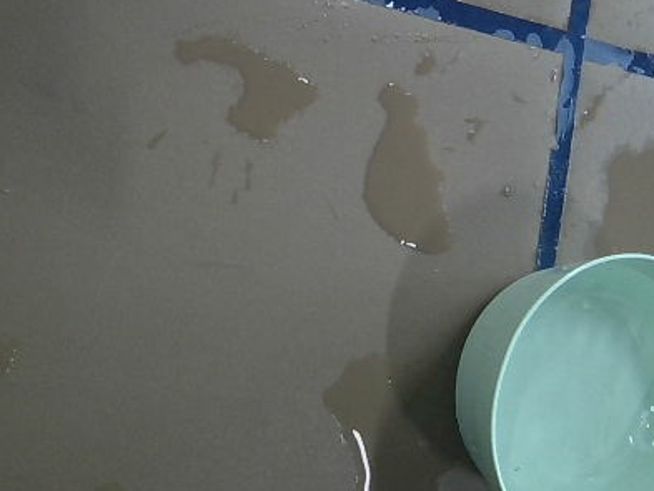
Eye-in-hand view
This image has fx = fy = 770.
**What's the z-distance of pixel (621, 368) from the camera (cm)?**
33.9cm from the camera.

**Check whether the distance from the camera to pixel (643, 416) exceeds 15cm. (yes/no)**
Yes

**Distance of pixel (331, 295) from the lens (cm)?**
Approximately 29.8cm.

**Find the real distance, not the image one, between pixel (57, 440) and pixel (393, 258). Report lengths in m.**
I'd say 0.138m.

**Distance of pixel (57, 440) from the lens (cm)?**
26.6cm or so.

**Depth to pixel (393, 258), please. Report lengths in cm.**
I'd say 30.7cm.

